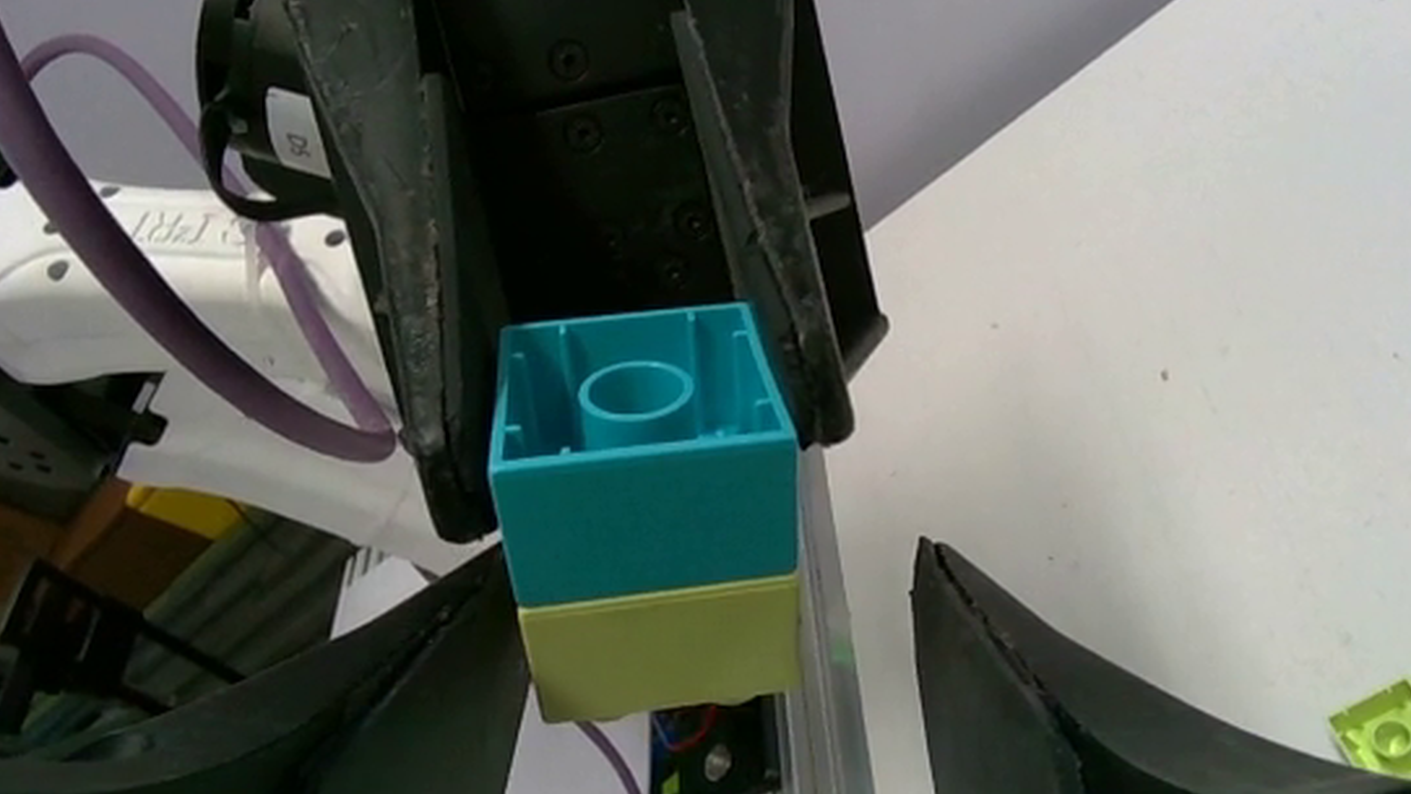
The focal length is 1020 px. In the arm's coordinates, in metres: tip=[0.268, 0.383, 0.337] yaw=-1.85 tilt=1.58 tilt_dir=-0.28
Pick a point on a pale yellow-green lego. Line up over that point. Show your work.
Pale yellow-green lego: pixel (696, 644)
Spot straight below the gripper: (725, 563)
Offset right in the image ≈ 0.008 m (as if seen from straight overhead; perspective puts the point's pixel left of the landing spot)
Offset up in the image ≈ -0.021 m
Image right, in the arm's axes = (cos(yaw), sin(yaw)) = (cos(-1.85), sin(-1.85)) = (-0.276, -0.961)
Image up, in the arm's axes = (-sin(yaw), cos(yaw)) = (0.961, -0.276)
Move = offset right × image right + offset up × image up = 0.008 × (-0.276, -0.961) + (-0.021) × (0.961, -0.276) = (-0.022, -0.002) m
Target = tip + move = (0.268, 0.383) + (-0.022, -0.002) = (0.246, 0.381) m
Distance to move = √((-0.022)² + (-0.002)²) = 0.022 m
Lined up already (within 0.02 m)? 0.022 ≥ 0.02, so no
